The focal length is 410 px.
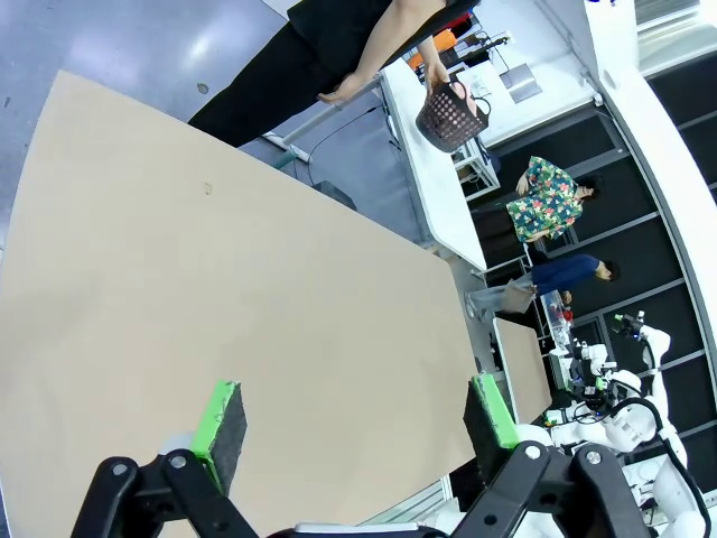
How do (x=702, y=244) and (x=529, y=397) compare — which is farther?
(x=702, y=244)

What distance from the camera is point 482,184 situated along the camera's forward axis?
13.139ft

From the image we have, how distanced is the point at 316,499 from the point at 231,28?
8.986 ft

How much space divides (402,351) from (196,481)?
30.21 inches

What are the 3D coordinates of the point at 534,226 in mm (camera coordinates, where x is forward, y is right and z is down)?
(2961, 1384, -382)

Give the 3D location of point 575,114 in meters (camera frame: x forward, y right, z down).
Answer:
(3.523, 2.223, -1.645)

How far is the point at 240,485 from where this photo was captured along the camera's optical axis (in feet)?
1.35

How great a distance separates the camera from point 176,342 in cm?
41.6

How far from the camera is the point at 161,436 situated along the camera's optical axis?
359 mm

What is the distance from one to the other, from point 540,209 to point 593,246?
38.08 inches

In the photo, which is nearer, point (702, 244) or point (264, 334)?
point (264, 334)

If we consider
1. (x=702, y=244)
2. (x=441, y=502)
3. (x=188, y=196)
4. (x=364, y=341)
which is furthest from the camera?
(x=702, y=244)

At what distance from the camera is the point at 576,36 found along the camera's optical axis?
9.990ft

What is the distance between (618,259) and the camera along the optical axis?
324.0 centimetres

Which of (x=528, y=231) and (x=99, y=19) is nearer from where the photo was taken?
(x=99, y=19)

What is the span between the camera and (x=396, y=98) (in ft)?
5.09

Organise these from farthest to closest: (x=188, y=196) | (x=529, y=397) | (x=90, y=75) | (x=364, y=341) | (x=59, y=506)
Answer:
(x=529, y=397)
(x=90, y=75)
(x=364, y=341)
(x=188, y=196)
(x=59, y=506)

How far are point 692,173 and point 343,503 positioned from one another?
3.98m

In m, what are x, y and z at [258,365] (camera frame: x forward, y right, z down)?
(0.506, -0.129, 0.116)

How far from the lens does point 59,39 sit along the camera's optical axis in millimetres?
1175

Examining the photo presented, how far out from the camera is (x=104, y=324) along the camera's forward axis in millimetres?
350

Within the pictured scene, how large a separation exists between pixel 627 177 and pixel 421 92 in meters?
2.55

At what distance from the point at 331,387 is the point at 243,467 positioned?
0.698ft
